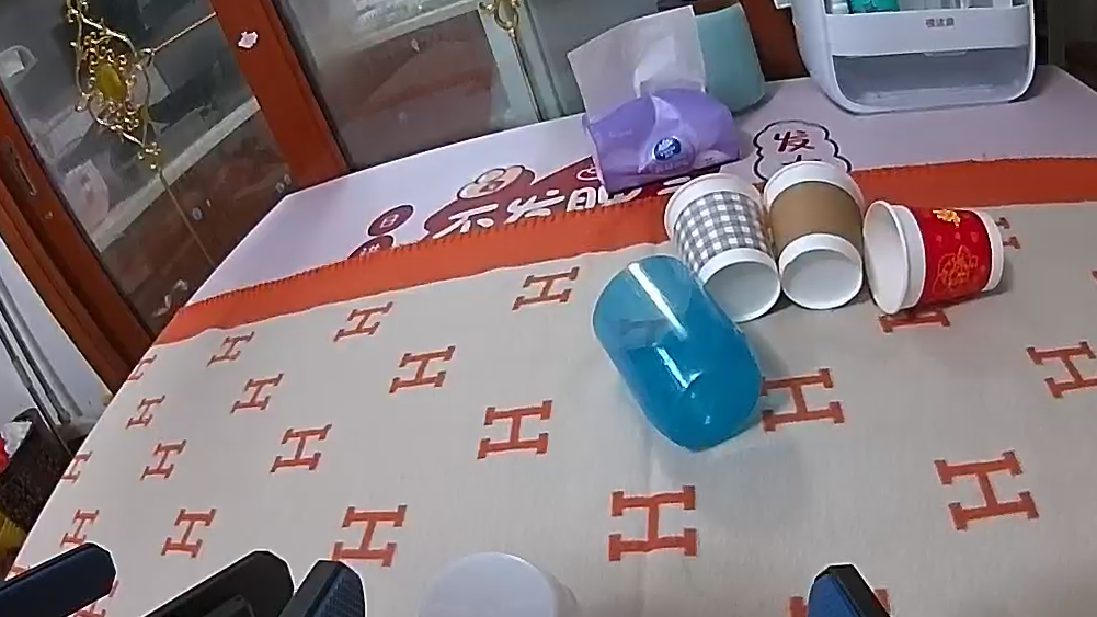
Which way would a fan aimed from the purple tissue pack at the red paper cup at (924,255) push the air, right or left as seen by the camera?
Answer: Right
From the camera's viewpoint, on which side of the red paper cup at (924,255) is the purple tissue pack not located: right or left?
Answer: Right
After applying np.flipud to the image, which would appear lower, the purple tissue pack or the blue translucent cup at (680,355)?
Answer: The purple tissue pack
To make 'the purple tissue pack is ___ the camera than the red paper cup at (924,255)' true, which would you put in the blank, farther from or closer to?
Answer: Farther from
